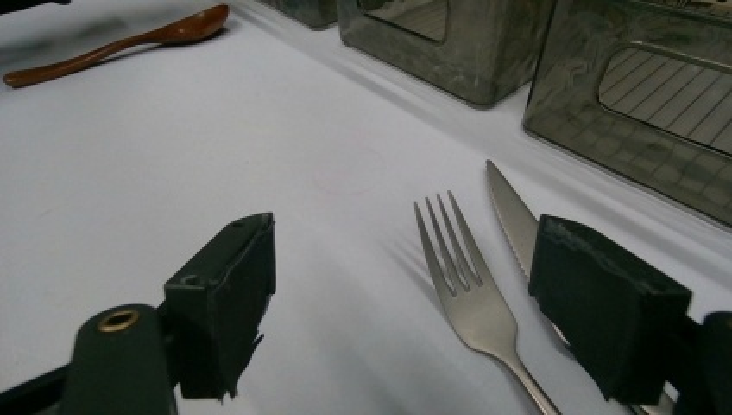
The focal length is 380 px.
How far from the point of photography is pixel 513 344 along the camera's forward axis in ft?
0.42

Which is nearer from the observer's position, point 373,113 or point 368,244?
point 368,244

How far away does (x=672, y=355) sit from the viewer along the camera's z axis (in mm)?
63

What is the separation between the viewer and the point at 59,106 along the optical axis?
27.6 centimetres

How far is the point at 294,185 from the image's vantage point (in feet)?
0.65

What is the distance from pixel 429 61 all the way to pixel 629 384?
0.710 ft

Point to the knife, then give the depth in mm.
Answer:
[510, 211], 171 mm

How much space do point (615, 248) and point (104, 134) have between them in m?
0.29

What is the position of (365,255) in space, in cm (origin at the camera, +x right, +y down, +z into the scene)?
(0.0, 2.1, 16.3)

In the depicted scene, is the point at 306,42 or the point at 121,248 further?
the point at 306,42

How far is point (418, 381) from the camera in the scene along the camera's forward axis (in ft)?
0.41

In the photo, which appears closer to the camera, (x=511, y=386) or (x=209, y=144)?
(x=511, y=386)

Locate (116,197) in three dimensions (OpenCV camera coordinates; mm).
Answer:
(-136, -5, 203)

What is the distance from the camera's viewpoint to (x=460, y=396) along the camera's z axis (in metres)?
0.12

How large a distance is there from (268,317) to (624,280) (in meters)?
0.12

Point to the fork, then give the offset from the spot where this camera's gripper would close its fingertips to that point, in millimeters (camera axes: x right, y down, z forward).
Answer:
(470, 291), offset (32, 26, 34)

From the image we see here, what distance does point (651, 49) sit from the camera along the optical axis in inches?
5.85

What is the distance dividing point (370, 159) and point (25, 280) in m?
0.17

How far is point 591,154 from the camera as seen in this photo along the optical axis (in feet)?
0.62
